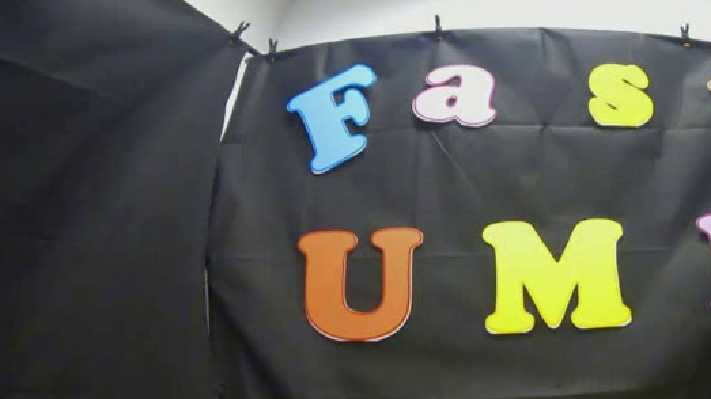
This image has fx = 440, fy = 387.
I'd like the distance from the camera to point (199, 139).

105.6 centimetres.

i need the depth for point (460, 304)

87.2 centimetres.

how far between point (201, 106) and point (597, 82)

103.2 centimetres.

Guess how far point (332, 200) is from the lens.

109.1 centimetres.

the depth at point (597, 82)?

100.1 centimetres.

